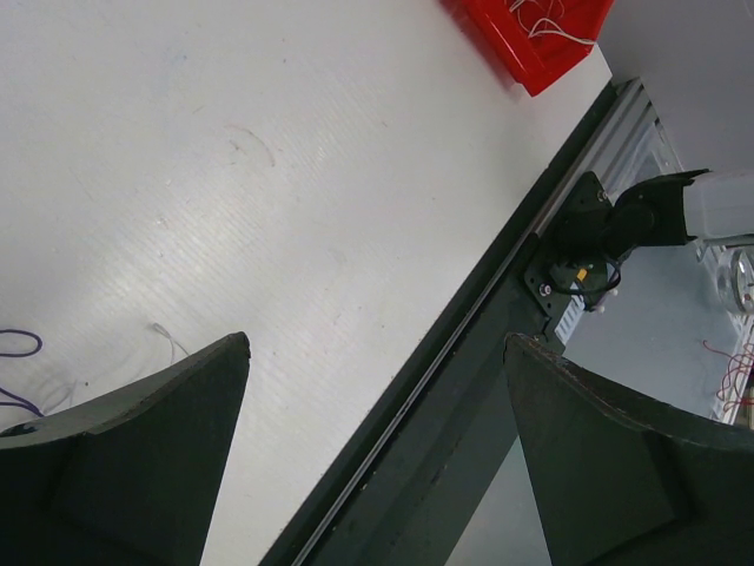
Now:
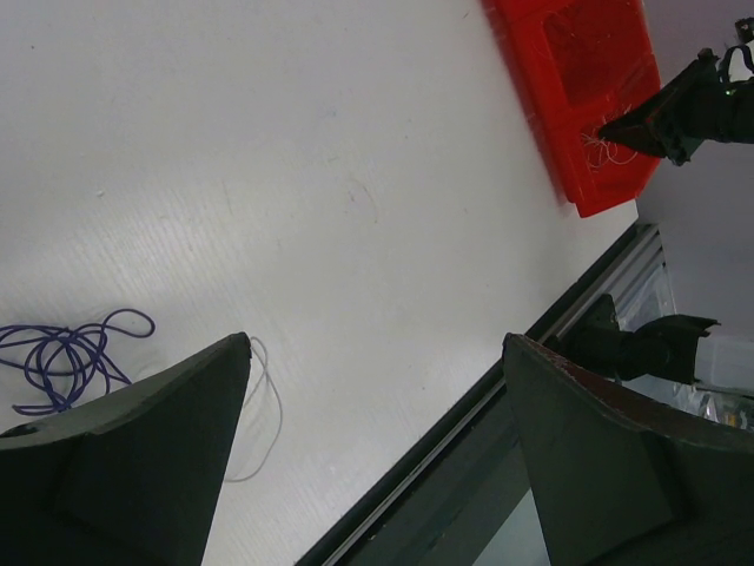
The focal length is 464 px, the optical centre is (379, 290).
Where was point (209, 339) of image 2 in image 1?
[109, 337]
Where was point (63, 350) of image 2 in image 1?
out of view
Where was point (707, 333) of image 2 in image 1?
[692, 181]
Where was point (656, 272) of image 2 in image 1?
[649, 132]
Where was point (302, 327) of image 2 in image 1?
[216, 298]
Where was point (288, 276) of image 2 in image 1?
[183, 250]
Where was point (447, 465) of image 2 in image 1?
[433, 397]
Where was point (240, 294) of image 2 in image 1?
[132, 282]
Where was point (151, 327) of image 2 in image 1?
[37, 342]
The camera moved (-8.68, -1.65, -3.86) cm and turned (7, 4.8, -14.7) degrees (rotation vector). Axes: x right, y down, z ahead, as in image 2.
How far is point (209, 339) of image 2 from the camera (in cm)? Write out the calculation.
Match in image 1: (109, 337)
Lens distortion: small
With the camera's turn undone = (109, 337) rotated by (-7, -4.8, 14.7) degrees = (40, 318)
Parallax in x = 40 − 209 = -169 px
Pixels from centre = 40 − 379 = -339 px
Depth = (focal length × move right − pixels from centre × move ahead) / parallax = (464 × (-8.68) − (-339) × (-3.86)) / (-169) = (-4027.52 − 1308.54) / (-169) = -5336.06 / (-169) = 31.6 cm
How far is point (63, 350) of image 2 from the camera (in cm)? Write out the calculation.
Match in image 1: out of view, so can't triangulate
Depth ≈ 26.1 cm
